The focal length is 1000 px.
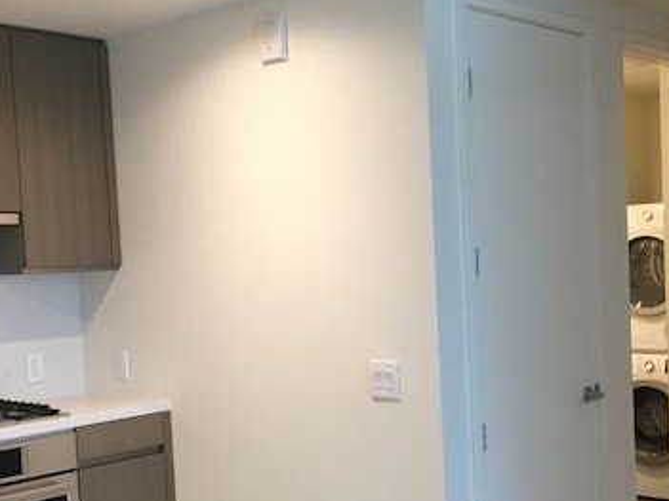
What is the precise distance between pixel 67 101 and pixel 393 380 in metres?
1.83

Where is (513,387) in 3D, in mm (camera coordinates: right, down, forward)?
(607, 465, 3354)

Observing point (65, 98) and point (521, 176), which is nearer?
point (521, 176)

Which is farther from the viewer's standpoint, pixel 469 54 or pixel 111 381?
pixel 111 381

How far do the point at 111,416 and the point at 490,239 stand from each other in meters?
1.62

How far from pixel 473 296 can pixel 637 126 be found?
389 centimetres

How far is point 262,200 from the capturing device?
3592 millimetres

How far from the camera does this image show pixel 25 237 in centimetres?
393

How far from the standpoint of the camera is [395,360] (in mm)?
3179

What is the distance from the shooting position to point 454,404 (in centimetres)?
311

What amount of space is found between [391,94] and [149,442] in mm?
1742

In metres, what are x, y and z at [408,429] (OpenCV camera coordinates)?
(0.24, 0.57, 3.15)

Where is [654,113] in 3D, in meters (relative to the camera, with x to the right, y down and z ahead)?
(2.11, -0.90, 6.60)

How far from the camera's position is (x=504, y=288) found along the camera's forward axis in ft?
10.9

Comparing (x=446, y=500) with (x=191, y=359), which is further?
(x=191, y=359)

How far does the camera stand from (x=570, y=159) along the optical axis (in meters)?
3.66

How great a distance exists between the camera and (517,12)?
134 inches

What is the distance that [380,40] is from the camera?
3.18 meters

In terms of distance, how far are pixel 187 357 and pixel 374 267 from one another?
1.06 meters

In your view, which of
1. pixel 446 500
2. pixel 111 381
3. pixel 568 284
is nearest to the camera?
pixel 446 500

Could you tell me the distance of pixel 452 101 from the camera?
315cm

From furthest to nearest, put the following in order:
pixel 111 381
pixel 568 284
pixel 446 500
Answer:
pixel 111 381 > pixel 568 284 > pixel 446 500

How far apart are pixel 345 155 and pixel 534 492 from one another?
4.37 ft
